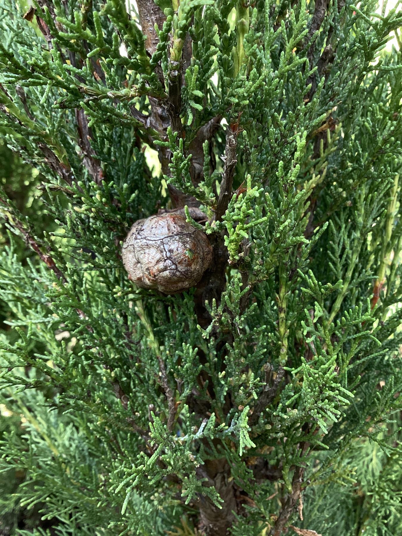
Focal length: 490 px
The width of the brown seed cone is 1.2 inches.
